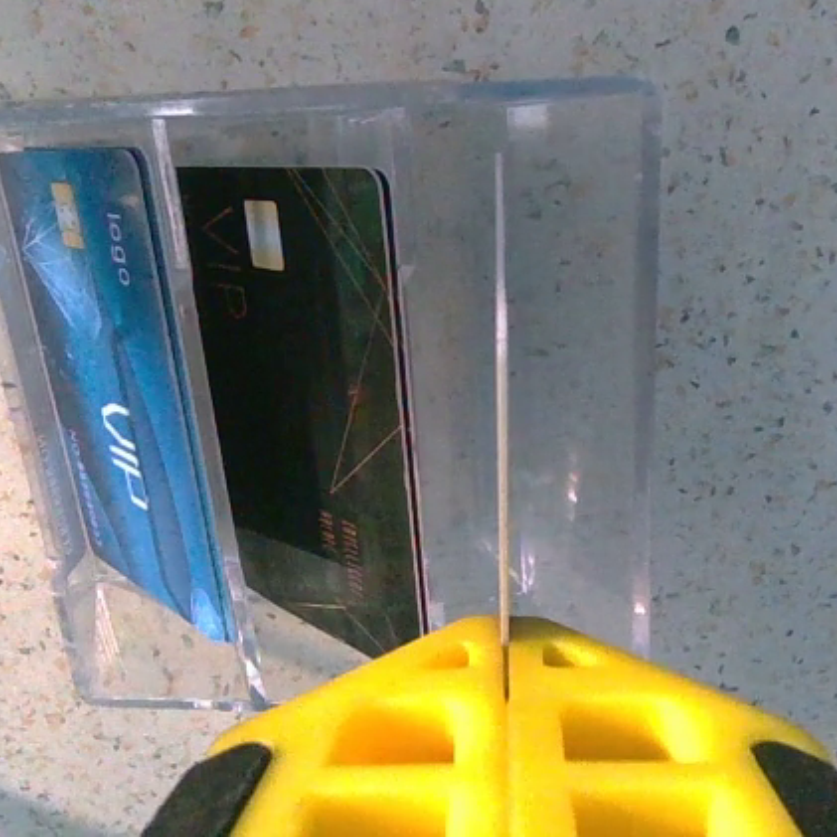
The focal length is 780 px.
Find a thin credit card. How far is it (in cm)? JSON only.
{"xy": [80, 201], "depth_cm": 12.5}
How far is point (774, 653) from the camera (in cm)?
20.9
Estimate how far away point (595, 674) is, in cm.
7.4
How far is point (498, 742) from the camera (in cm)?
6.3
